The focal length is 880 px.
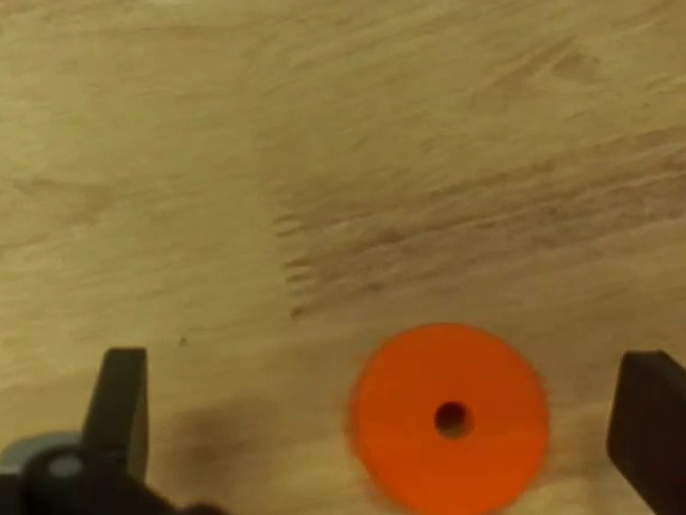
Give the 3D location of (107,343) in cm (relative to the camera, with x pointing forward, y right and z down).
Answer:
(17.6, -4.8, 1.8)

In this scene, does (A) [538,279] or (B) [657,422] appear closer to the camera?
(B) [657,422]

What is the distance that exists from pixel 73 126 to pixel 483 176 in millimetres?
88

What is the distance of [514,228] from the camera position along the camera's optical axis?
0.190 m

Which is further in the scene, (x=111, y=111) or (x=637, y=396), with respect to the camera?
(x=111, y=111)

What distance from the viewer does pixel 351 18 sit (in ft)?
0.643

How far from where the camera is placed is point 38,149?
0.599ft

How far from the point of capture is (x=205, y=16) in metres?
0.193

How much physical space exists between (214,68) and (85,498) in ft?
0.368

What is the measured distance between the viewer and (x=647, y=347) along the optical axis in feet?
0.616

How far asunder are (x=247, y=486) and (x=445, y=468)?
0.039 metres

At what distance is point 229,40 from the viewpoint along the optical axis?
0.192 metres

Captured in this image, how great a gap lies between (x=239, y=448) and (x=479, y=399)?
4.8 centimetres

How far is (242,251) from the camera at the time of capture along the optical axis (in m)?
0.183

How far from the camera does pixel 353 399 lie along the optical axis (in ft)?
0.586

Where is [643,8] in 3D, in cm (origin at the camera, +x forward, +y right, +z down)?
(20.3, 6.4, -5.4)

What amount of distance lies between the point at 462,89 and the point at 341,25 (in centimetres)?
3.0

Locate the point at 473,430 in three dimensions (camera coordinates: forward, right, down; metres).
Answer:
(0.176, 0.025, 0.034)

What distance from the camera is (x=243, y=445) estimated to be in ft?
0.573

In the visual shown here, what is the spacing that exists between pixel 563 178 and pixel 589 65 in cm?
2.6

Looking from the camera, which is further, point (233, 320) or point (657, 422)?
point (233, 320)
